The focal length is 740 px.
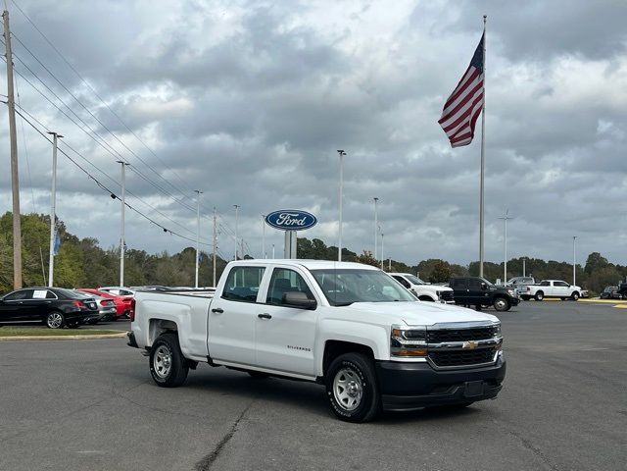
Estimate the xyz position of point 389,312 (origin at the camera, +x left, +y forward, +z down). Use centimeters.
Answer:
(-87, 856, 88)

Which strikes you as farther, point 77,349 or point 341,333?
point 77,349

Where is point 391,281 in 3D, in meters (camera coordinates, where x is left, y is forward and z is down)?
(-1.08, 10.32, 0.63)

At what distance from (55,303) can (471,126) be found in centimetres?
1866

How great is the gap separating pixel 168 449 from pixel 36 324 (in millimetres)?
23489

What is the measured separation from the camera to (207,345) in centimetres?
1070

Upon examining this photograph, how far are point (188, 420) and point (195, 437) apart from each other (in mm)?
983

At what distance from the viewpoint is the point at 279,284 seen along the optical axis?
9.99 metres

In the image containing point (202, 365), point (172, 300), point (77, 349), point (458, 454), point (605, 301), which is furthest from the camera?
point (605, 301)

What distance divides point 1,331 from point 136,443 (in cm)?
1801

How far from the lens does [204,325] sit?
10.8 m

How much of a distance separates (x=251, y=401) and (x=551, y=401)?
416 cm

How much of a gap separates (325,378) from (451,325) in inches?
65.5

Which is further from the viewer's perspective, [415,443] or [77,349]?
[77,349]

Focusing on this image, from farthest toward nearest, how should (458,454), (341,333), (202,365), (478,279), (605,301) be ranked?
(605,301) > (478,279) > (202,365) > (341,333) > (458,454)

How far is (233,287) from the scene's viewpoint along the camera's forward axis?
10625 millimetres

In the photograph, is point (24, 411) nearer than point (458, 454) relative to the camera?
No

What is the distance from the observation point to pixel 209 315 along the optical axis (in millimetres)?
10703

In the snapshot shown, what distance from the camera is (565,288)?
205ft

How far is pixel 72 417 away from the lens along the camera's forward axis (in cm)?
900

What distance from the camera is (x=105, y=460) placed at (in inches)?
271

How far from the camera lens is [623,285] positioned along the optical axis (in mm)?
67500

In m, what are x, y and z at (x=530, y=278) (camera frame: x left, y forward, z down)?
(-19.63, 67.31, 3.85)
